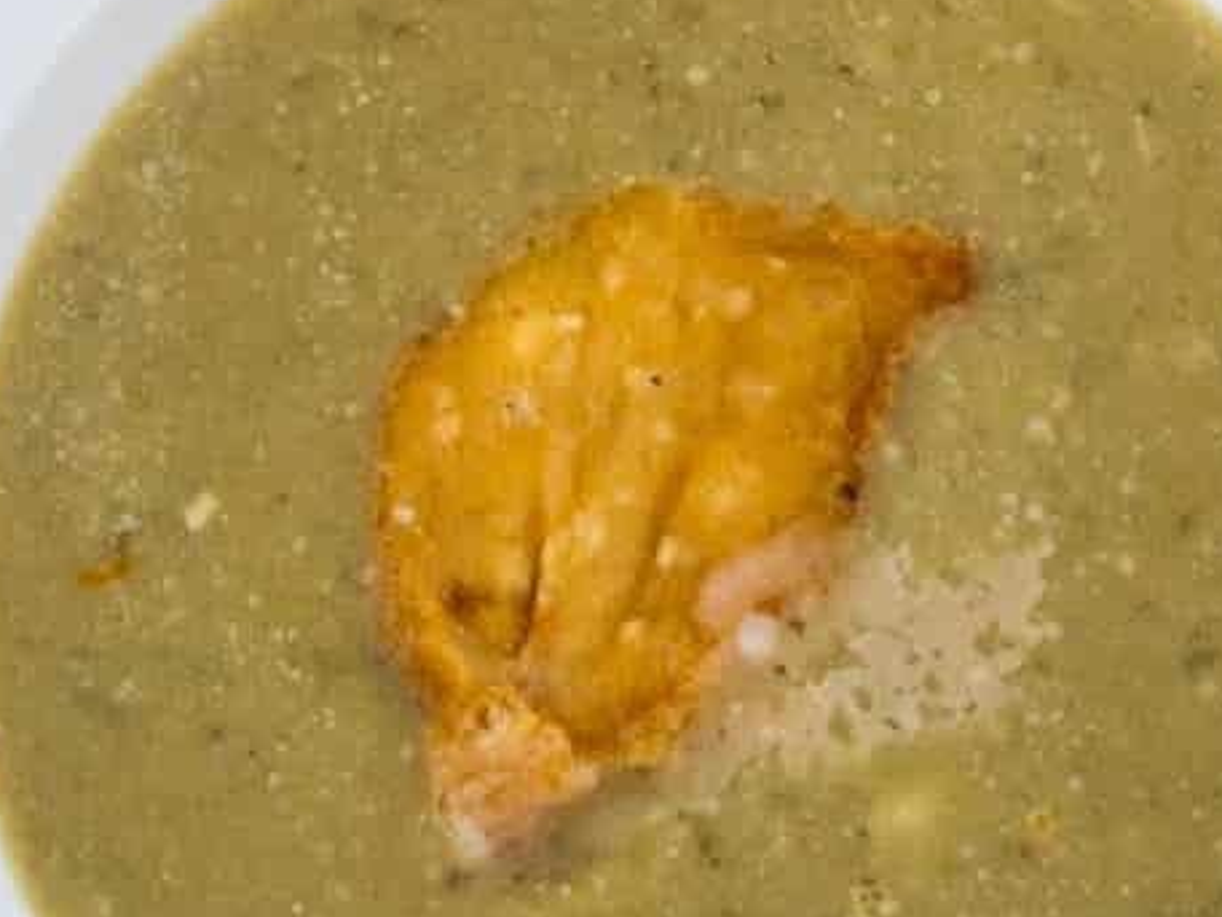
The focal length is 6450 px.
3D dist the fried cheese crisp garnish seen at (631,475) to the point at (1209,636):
6 cm.
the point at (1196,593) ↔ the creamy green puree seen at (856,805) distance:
4 cm.
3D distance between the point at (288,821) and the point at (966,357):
8 cm.
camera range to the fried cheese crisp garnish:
61 cm.
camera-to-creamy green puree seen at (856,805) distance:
61 cm.
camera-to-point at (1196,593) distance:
62 cm.
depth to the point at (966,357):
62 cm.
